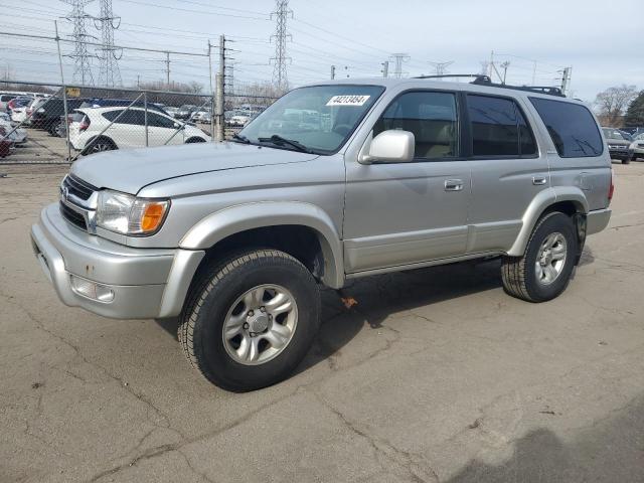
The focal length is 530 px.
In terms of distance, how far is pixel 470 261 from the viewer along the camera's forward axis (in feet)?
15.3

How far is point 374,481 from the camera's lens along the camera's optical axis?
252 cm

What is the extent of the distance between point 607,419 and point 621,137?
24.8m

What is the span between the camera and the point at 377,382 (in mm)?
3438

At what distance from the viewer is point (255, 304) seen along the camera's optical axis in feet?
10.4

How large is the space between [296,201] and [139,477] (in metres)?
1.68

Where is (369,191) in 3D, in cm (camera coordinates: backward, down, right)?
(-356, -33, 32)

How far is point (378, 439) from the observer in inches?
112

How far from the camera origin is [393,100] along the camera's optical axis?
379 centimetres

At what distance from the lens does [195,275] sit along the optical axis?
3062 mm

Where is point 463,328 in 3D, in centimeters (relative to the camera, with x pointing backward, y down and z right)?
(-440, 72, 117)

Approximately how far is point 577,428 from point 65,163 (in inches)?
489

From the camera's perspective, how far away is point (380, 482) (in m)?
2.52

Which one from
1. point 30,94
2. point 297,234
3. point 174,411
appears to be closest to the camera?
point 174,411

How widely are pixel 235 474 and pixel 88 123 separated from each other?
39.9 feet

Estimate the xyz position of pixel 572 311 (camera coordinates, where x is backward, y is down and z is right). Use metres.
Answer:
(-4.95, 0.65, 2.33)

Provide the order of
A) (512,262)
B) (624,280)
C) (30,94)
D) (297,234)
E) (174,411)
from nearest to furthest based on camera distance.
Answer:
(174,411), (297,234), (512,262), (624,280), (30,94)

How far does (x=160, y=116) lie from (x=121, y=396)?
11914 millimetres

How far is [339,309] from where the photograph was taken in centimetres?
470

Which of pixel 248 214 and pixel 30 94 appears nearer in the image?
pixel 248 214

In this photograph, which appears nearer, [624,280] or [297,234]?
[297,234]

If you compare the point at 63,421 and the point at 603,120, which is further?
the point at 603,120

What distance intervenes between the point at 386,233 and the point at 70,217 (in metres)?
2.07
